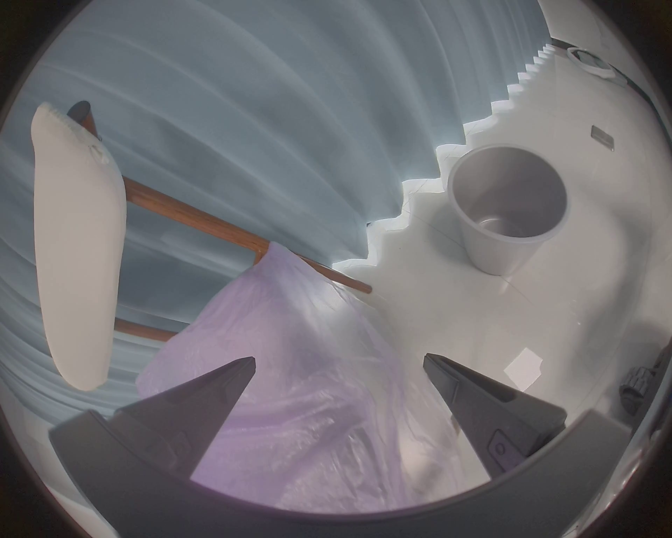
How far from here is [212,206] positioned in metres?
0.336

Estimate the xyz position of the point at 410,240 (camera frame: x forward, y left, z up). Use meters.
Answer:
(0.559, -0.240, 0.095)

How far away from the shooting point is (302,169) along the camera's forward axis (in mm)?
390

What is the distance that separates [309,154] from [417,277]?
0.441 metres

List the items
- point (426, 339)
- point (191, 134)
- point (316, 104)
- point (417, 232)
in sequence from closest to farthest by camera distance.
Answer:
point (191, 134) < point (316, 104) < point (426, 339) < point (417, 232)

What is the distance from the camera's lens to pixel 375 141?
0.397m

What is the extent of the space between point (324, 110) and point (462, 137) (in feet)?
1.783

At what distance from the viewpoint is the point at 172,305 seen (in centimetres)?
35.9

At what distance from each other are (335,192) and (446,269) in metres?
0.382

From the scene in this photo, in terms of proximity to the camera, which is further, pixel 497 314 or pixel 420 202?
pixel 420 202

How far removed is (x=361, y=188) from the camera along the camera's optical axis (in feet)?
1.540

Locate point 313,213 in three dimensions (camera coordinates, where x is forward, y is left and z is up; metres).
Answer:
(0.411, 0.054, 0.130)

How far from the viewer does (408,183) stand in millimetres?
604

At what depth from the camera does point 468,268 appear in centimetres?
42.3

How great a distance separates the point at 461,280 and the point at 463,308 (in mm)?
77

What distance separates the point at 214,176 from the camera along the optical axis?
11.61 inches

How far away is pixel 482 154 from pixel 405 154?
0.264m

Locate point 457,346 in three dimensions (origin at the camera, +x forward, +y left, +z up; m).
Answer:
(0.376, -0.299, -0.192)

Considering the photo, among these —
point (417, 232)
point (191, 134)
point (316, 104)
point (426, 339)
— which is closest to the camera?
point (191, 134)

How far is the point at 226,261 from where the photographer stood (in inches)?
14.95

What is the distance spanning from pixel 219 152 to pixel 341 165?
10.68 inches

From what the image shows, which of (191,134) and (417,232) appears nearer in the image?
(191,134)

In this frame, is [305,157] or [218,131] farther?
[305,157]
